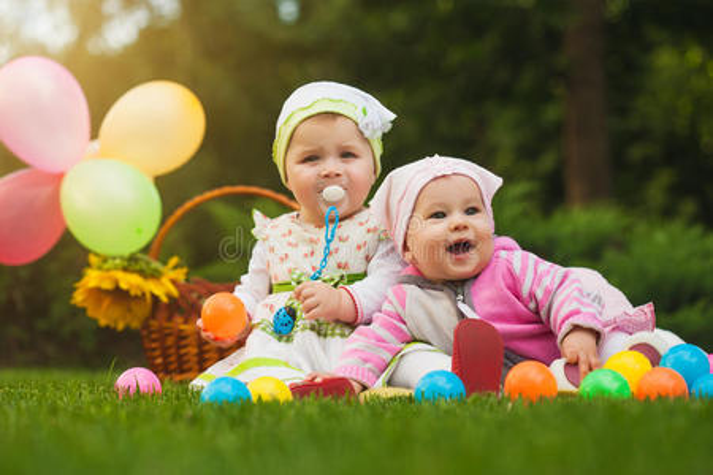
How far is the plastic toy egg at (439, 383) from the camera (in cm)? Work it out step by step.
Endpoints: (413, 391), (465, 388)
Physical span ≈ 14.6 cm
Apparent span = sqrt((465 - 413)^2 + (391 - 388)^2) = 52 px
Focal length ≈ 740 px
Depth = focal length * physical span / apparent span = 740 * 14.6 / 52 = 207.8 cm
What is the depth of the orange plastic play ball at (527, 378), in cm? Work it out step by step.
Endpoints: (503, 383), (557, 383)
Physical span ≈ 15.2 cm
Apparent span = 557 - 503 = 54 px
Depth = focal length * physical span / apparent span = 740 * 15.2 / 54 = 208.3 cm
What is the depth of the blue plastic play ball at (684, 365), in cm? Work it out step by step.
Endpoints: (670, 348), (705, 375)
Physical span ≈ 13.5 cm
Apparent span = sqrt((705 - 670)^2 + (375 - 348)^2) = 44 px
Depth = focal length * physical span / apparent span = 740 * 13.5 / 44 = 227.0 cm
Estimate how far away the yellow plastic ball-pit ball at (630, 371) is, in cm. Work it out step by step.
Endpoints: (606, 360), (636, 387)
Physical span ≈ 12.0 cm
Apparent span = sqrt((636 - 606)^2 + (387 - 360)^2) = 40 px
Depth = focal length * physical span / apparent span = 740 * 12.0 / 40 = 222.0 cm
